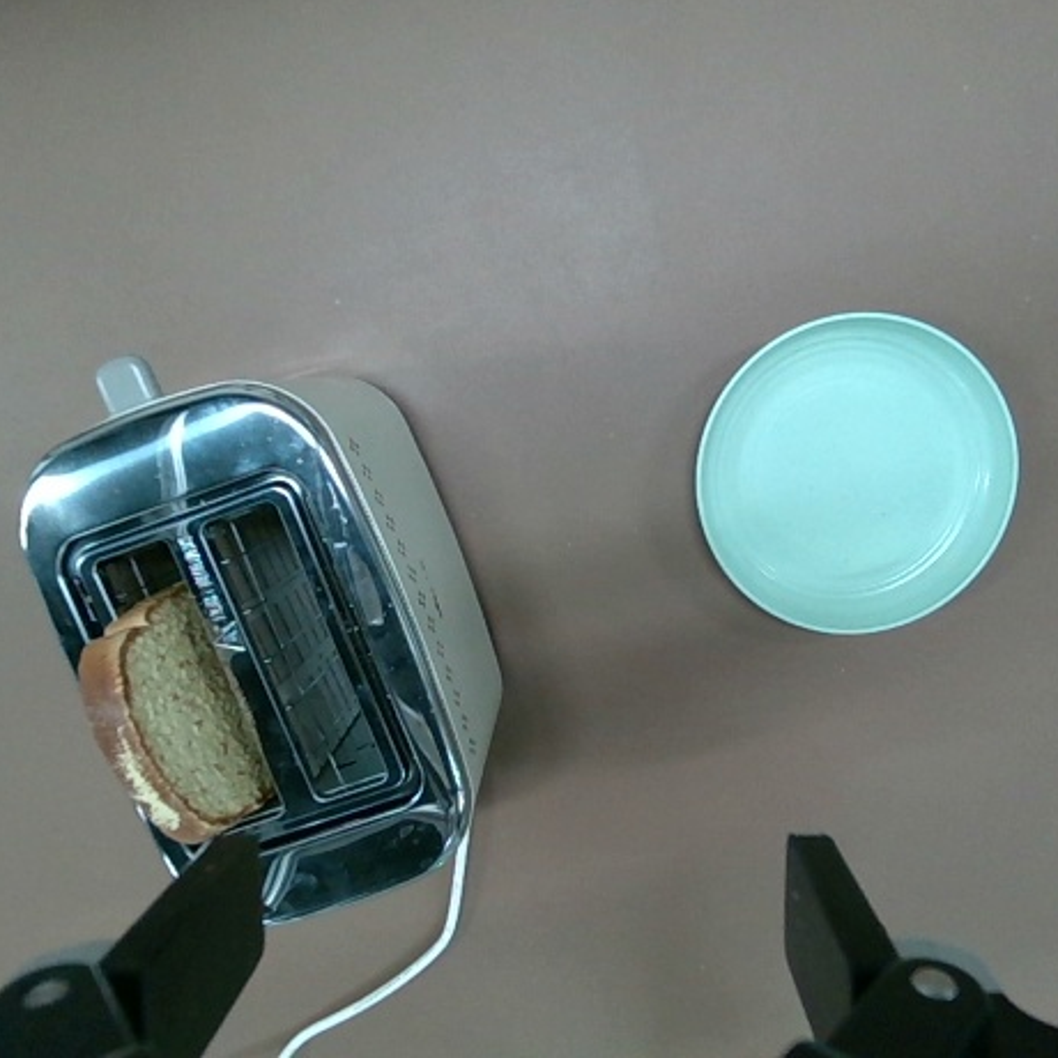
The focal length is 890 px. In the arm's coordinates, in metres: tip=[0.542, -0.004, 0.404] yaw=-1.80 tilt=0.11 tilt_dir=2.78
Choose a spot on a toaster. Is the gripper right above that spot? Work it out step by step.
Toaster: at (415, 576)
Where the gripper would land: (575, 488)
Gap right in the image ≈ -0.074 m
Gap up in the image ≈ -0.017 m
Image right, in the arm's axes = (cos(yaw), sin(yaw)) = (cos(-1.80), sin(-1.80)) = (-0.227, -0.974)
Image up, in the arm's axes = (-sin(yaw), cos(yaw)) = (0.974, -0.227)
Move = gap right · image right + gap up · image up = -0.074 · (-0.227, -0.974) + (-0.017) · (0.974, -0.227) = (0.000, 0.076) m
New position = tip + move = (0.542, -0.004) + (0.000, 0.076) = (0.542, 0.072) m
Length of the move = √(0.000² + 0.076²) = 0.076 m
Lined up (within 0.02 m)? 0.076 ≥ 0.02, so no
